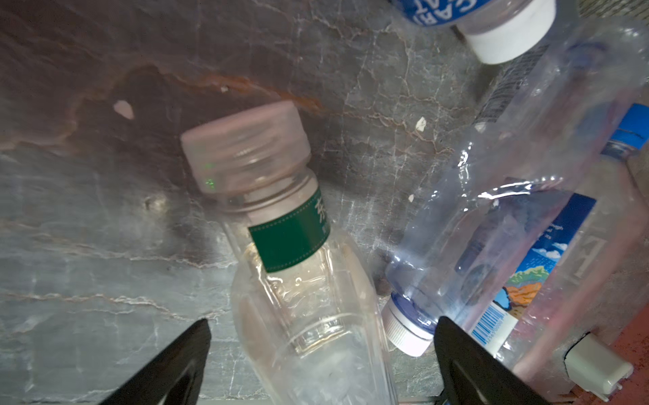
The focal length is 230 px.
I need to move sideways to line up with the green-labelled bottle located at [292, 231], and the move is 1.0 centimetres left.
